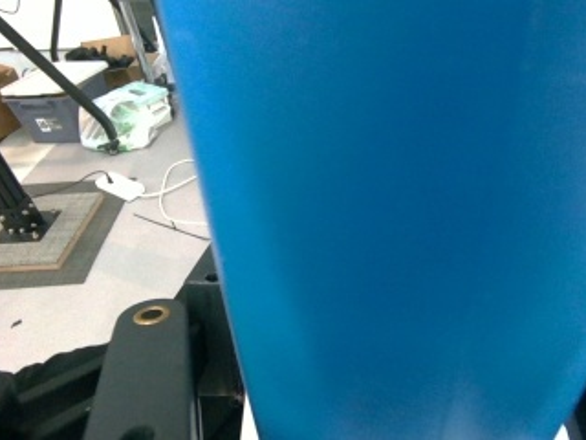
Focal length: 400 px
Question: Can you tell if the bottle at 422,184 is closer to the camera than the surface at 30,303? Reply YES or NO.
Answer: YES

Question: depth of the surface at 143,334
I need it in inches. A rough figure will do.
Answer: About 3 in.

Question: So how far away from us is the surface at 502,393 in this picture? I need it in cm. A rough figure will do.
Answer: It's roughly 6 cm from the lens.

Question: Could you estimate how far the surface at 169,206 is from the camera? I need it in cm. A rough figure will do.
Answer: Somewhere near 176 cm.

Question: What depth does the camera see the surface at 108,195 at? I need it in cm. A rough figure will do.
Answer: Maybe 185 cm.

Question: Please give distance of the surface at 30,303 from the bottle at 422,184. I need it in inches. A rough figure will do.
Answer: ~63 in

